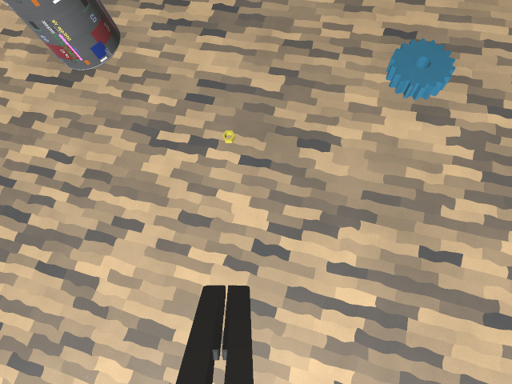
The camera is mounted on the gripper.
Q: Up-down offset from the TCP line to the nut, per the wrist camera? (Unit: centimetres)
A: up: 0.3
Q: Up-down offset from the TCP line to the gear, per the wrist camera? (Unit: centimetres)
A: up: 5.0
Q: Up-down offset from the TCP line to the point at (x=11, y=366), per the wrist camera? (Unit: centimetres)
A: down: 13.0
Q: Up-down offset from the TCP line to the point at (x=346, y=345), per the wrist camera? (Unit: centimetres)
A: down: 9.7
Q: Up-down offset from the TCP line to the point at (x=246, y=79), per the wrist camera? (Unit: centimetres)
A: up: 4.0
